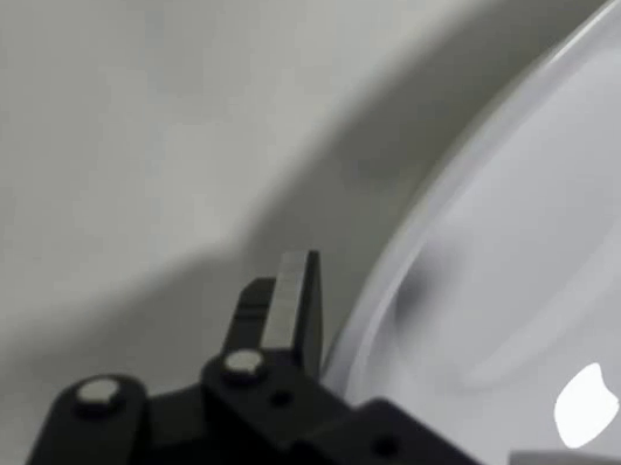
Input: Distance, the glossy rounded white plate near [574, 166] to pixel [319, 182]?
Output: About 3.3 inches
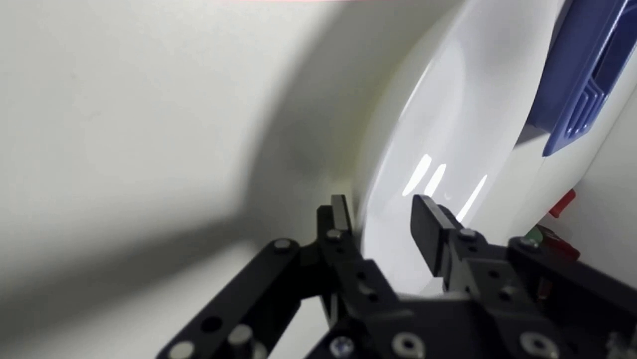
Input: Distance, pixel [567, 25] to pixel [582, 72]?
Output: About 2.1 inches
